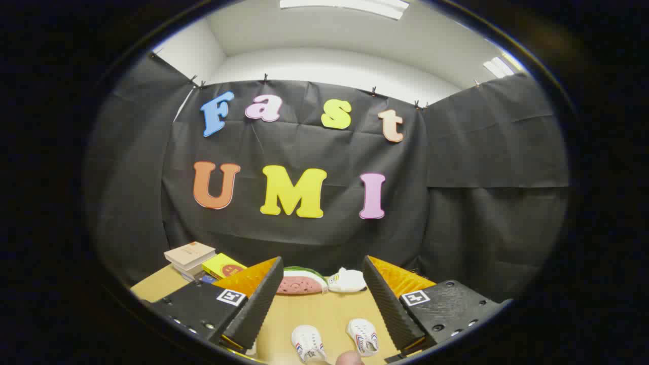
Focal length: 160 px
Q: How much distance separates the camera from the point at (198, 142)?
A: approximately 79.7 centimeters
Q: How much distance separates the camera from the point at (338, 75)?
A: approximately 100.1 centimeters
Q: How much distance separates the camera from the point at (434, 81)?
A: approximately 112.5 centimeters
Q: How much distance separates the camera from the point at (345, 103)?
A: approximately 98.9 centimeters
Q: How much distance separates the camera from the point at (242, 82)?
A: approximately 85.9 centimeters
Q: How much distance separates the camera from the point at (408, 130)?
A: approximately 104.2 centimeters
